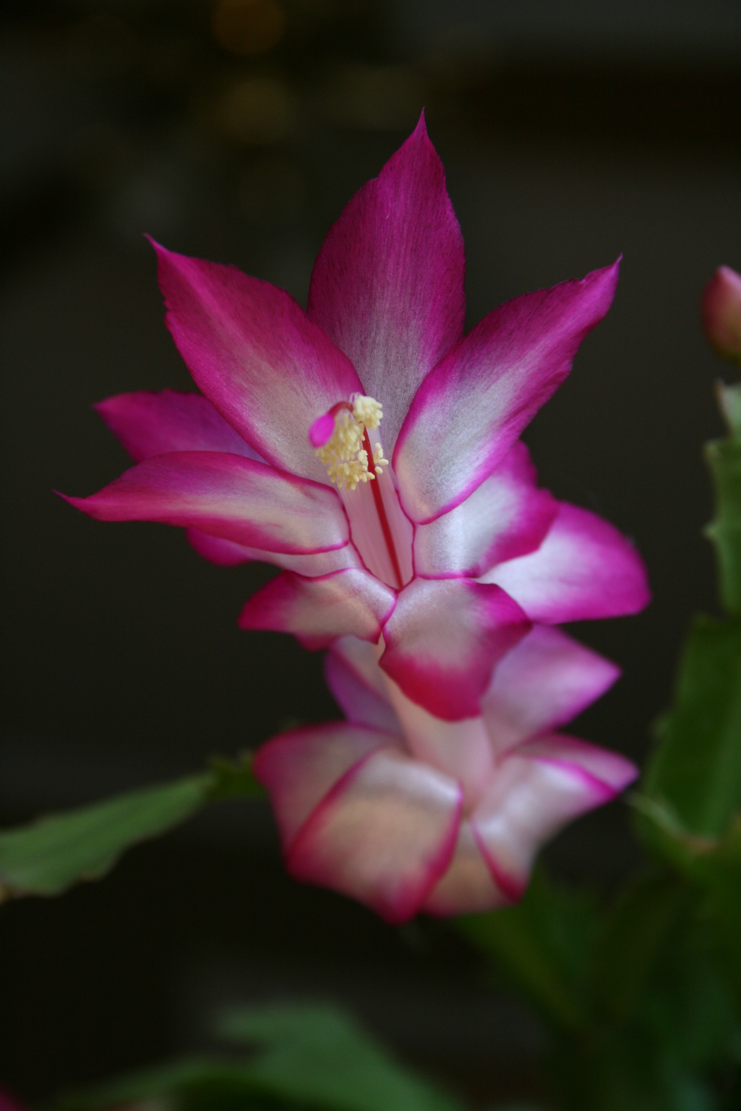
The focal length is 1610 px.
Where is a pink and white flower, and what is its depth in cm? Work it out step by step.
Position in the image: (437, 431)
Endpoints: (161, 249), (526, 635)
Apparent size = sqrt((526 - 161)^2 + (635 - 249)^2) = 531 px
True size: about 4.6 cm
Distance = focal length * true size / apparent size = 1610 * 4.6 / 531 = 13.9 cm
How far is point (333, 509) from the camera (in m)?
0.15
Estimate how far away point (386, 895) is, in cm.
14.7
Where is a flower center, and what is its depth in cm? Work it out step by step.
Position in the image: (356, 458)
Endpoints: (338, 402), (398, 589)
Apparent size = sqrt((398 - 338)^2 + (589 - 402)^2) = 196 px
True size: about 1.8 cm
Distance = focal length * true size / apparent size = 1610 * 1.8 / 196 = 14.8 cm
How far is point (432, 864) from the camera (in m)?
0.15
